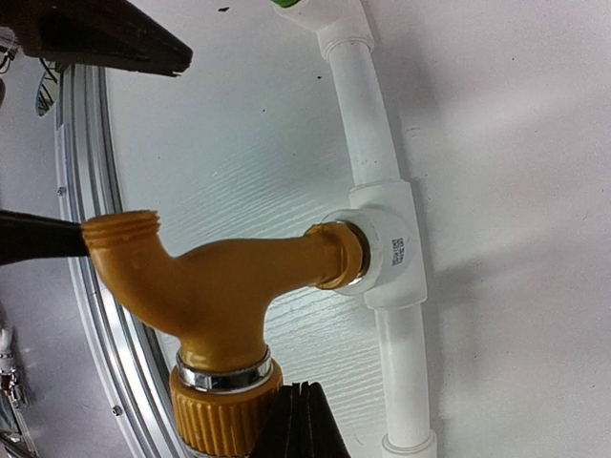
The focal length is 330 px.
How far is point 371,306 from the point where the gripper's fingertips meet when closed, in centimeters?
7.5

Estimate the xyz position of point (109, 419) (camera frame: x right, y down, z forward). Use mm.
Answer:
(-212, 212, 284)

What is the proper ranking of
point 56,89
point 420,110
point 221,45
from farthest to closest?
point 56,89
point 221,45
point 420,110

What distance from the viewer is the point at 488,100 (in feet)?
0.54

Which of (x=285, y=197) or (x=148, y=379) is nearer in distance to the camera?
(x=285, y=197)

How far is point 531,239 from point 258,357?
0.16 metres

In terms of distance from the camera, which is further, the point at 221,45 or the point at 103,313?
the point at 103,313

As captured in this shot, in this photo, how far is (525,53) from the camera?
5.99 inches

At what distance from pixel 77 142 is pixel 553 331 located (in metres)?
0.45

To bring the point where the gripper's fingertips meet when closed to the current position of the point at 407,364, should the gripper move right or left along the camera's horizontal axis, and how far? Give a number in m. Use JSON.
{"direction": "right", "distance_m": 0.055}

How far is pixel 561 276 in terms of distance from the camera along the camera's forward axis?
14.6 cm

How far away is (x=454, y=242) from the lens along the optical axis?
173 mm

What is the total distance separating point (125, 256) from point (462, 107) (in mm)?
188

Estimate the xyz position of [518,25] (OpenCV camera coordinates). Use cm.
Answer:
(14.4, -13.4, 15.2)

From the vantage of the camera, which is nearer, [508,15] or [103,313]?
[508,15]

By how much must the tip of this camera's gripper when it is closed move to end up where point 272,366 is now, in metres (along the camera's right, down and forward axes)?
(-0.010, -0.009, 0.002)

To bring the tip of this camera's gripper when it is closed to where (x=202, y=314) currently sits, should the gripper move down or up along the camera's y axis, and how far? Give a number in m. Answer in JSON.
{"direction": "up", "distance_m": 0.029}

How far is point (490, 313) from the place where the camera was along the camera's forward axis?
16.3 cm

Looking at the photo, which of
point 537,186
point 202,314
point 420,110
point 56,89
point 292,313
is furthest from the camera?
point 56,89

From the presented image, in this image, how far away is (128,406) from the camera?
0.26 m

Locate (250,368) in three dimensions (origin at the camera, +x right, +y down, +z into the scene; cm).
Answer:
(-1.4, 3.9, 8.7)

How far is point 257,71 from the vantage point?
22.3 centimetres

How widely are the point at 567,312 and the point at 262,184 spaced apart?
0.696 ft

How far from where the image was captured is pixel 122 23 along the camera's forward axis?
0.07 m

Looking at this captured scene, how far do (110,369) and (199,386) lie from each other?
0.26 metres

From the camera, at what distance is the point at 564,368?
142 mm

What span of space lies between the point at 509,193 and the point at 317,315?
138mm
